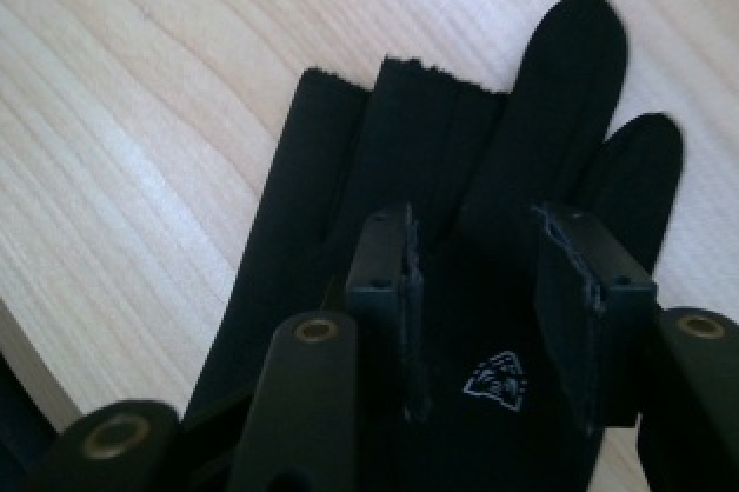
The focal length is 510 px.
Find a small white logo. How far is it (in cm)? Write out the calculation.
Location: (497, 382)
Edges: (476, 368), (525, 386)
Apparent size = √((525 - 476)² + (386 - 368)²) = 52 px
True size ≈ 1.2 cm
Depth = focal length · true size / apparent size = 510 · 1.2 / 52 = 11.8 cm
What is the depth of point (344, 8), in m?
0.140
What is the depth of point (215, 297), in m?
0.135
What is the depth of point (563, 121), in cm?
12.1
